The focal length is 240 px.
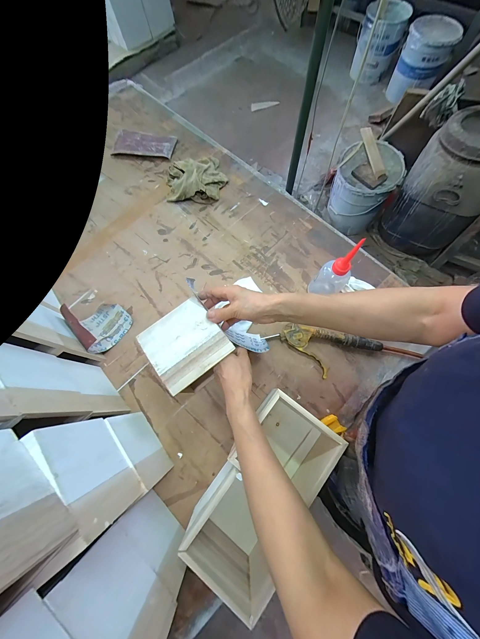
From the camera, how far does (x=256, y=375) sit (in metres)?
0.471

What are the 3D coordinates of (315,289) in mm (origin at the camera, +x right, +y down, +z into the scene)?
(165, -66, 513)

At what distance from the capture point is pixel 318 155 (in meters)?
1.668

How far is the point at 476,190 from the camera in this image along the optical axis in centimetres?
87.3

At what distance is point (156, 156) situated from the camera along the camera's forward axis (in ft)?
2.127

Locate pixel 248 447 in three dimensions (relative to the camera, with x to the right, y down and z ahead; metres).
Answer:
(0.010, 0.148, 0.272)

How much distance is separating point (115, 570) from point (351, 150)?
154.2 cm

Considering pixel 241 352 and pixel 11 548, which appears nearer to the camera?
pixel 11 548

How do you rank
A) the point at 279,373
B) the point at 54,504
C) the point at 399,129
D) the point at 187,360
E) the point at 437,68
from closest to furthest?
the point at 54,504, the point at 187,360, the point at 279,373, the point at 399,129, the point at 437,68

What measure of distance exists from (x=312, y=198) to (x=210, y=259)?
3.948 feet

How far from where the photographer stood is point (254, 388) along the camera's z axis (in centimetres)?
46.7

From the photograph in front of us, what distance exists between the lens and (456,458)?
5.87 inches

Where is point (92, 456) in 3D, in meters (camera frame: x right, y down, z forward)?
(-0.172, 0.160, 0.274)

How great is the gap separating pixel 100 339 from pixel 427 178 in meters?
1.286

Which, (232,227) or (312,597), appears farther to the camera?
(232,227)

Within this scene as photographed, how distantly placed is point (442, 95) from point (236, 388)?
1.305m

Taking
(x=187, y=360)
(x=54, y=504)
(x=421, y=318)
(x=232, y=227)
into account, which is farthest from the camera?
(x=232, y=227)

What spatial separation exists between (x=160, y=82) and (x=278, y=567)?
9.010ft

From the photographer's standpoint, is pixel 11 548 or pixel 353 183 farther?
pixel 353 183

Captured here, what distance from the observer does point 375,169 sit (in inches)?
42.49

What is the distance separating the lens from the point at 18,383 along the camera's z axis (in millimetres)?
266

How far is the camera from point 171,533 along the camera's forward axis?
0.373 metres

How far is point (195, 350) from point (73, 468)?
0.632ft
